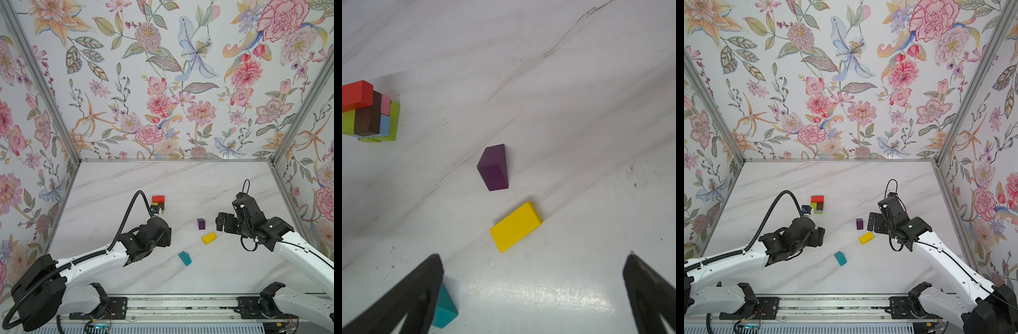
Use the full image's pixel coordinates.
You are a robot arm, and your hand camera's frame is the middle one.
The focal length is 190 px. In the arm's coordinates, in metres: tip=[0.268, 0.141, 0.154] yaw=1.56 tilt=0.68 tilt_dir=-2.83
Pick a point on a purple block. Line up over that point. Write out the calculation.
Purple block: at (494, 167)
Going straight down, the gripper lands at: (558, 222)
Error right in the image ≈ -0.075 m
Error up in the image ≈ 0.062 m
Image right, in the arm's axes = (cos(yaw), sin(yaw)) = (cos(1.56), sin(1.56)) = (0.011, 1.000)
Image up, in the arm's axes = (-sin(yaw), cos(yaw)) = (-1.000, 0.011)
Move = error right × image right + error up × image up = -0.075 × (0.011, 1.000) + 0.062 × (-1.000, 0.011) = (-0.063, -0.074) m
New position = tip + move = (0.268, 0.141) + (-0.063, -0.074) = (0.205, 0.067) m
Distance to move = √((-0.063)² + (-0.074)²) = 0.097 m
Lined up already (within 0.02 m)? 0.097 ≥ 0.02, so no
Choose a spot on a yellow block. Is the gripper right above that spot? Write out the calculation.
Yellow block: at (515, 227)
Going straight down, the gripper lands at: (558, 222)
Error right in the image ≈ -0.050 m
Error up in the image ≈ -0.005 m
Image right, in the arm's axes = (cos(yaw), sin(yaw)) = (cos(1.56), sin(1.56)) = (0.011, 1.000)
Image up, in the arm's axes = (-sin(yaw), cos(yaw)) = (-1.000, 0.011)
Move = error right × image right + error up × image up = -0.050 × (0.011, 1.000) + (-0.005) × (-1.000, 0.011) = (0.004, -0.050) m
New position = tip + move = (0.268, 0.141) + (0.004, -0.050) = (0.272, 0.091) m
Distance to move = √(0.004² + (-0.050)²) = 0.050 m
Lined up (within 0.02 m)? 0.050 ≥ 0.02, so no
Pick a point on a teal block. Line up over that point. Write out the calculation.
Teal block: at (445, 309)
Going straight down, the gripper lands at: (558, 222)
Error right in the image ≈ -0.140 m
Error up in the image ≈ -0.100 m
Image right, in the arm's axes = (cos(yaw), sin(yaw)) = (cos(1.56), sin(1.56)) = (0.011, 1.000)
Image up, in the arm's axes = (-sin(yaw), cos(yaw)) = (-1.000, 0.011)
Move = error right × image right + error up × image up = -0.140 × (0.011, 1.000) + (-0.100) × (-1.000, 0.011) = (0.098, -0.141) m
New position = tip + move = (0.268, 0.141) + (0.098, -0.141) = (0.366, 0.000) m
Distance to move = √(0.098² + (-0.141)²) = 0.172 m
Lined up already (within 0.02 m)? 0.172 ≥ 0.02, so no
